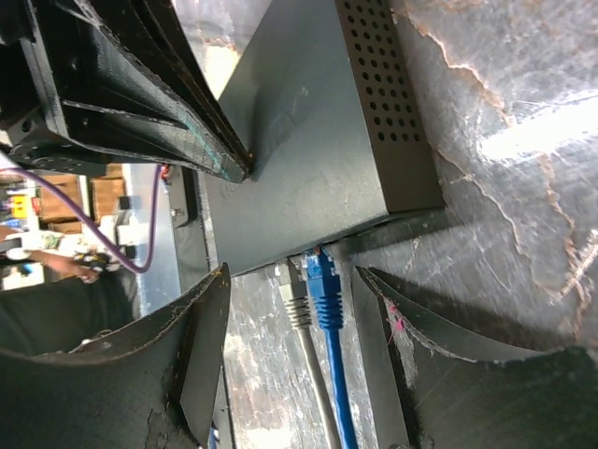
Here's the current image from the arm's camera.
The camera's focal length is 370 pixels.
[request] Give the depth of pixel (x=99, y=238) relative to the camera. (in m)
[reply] It's roughly 0.336 metres from the lens.
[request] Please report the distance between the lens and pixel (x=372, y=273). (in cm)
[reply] The depth is 13.4 centimetres.
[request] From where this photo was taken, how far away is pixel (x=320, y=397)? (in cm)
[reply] The depth is 16.9 centimetres.
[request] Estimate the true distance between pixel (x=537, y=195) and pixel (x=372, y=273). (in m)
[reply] Estimated: 0.060 metres.
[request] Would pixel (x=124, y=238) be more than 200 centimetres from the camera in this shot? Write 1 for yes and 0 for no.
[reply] 0
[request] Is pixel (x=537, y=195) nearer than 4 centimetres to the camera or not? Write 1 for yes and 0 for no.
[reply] 0
